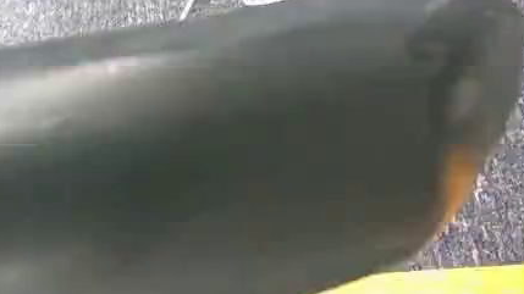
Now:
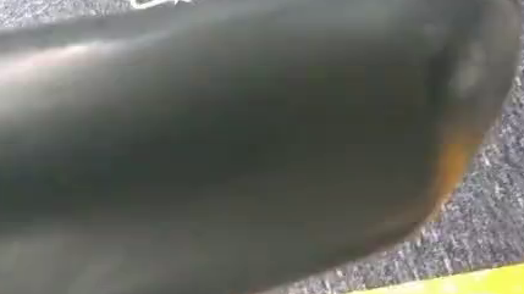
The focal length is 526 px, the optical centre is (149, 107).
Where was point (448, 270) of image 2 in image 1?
[475, 261]
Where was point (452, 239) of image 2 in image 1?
[483, 230]
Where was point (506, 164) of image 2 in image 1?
out of view
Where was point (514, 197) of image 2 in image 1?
out of view
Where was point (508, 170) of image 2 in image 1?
out of view
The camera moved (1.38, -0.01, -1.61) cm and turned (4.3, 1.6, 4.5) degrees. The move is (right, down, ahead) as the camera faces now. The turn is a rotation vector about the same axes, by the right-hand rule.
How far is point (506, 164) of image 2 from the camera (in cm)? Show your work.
In image 1: out of view, so can't triangulate
Depth ≈ 42.8 cm
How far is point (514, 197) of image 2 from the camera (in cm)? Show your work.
In image 1: out of view, so can't triangulate
Depth ≈ 42.0 cm
